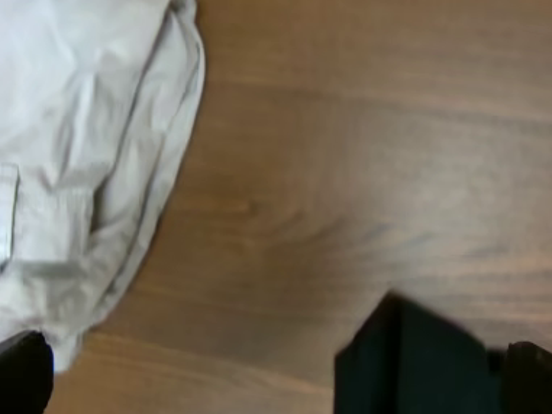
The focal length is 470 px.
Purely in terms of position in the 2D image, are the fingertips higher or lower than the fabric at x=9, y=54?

lower

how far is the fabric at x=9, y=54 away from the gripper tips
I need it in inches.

10.9

